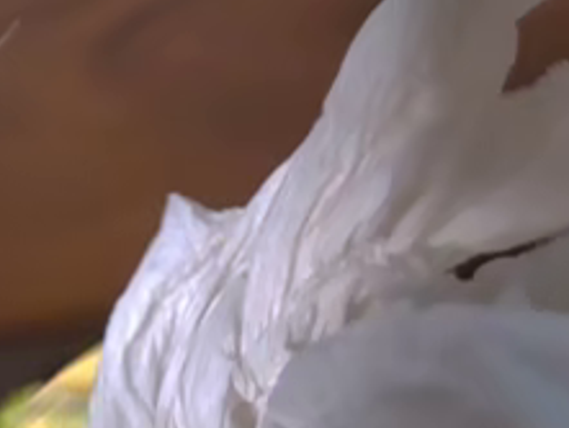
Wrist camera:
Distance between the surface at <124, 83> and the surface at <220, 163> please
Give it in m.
About 0.06 m apart.

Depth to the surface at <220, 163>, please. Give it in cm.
About 34 cm.

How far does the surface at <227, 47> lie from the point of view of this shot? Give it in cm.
36 cm.

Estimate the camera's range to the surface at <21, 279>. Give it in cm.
That's 33 cm.

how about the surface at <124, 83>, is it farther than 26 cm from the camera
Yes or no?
Yes.

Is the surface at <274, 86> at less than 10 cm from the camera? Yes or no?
No.

